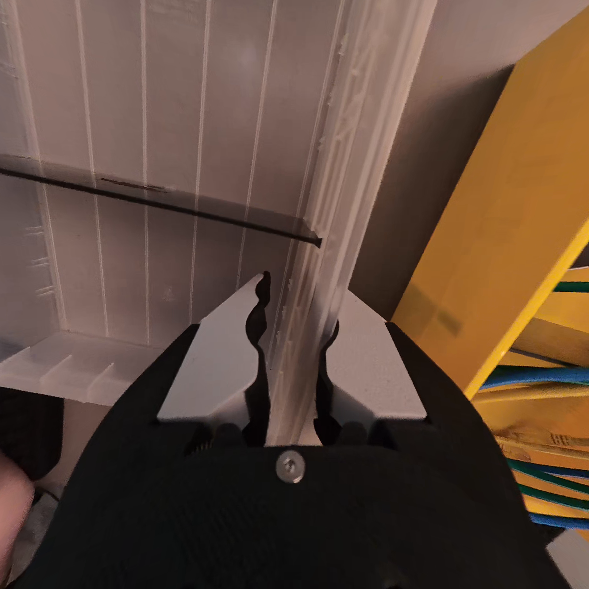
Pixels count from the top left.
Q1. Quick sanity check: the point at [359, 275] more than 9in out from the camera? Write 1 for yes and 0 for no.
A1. 0

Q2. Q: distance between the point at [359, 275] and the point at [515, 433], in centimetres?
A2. 21.5

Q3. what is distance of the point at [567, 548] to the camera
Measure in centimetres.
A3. 30.7

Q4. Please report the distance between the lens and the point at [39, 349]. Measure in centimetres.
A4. 19.9

